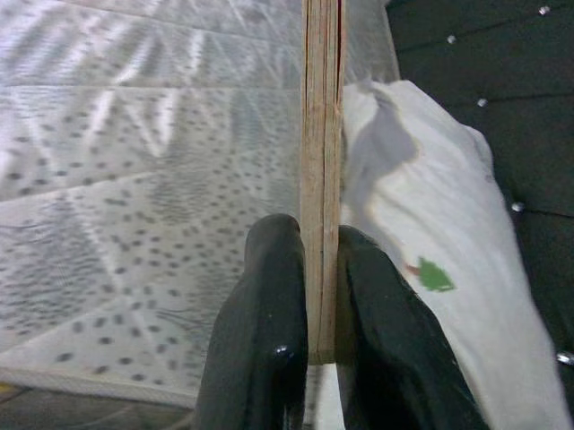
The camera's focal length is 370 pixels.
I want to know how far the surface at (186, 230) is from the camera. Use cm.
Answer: 36.1 centimetres.
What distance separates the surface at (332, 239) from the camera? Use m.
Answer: 0.089 metres.
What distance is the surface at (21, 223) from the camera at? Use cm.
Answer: 26.7 centimetres.
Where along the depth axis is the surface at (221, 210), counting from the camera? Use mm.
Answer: 405 millimetres.
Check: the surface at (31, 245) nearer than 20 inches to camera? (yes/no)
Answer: Yes.
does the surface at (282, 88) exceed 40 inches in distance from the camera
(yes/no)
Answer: No.
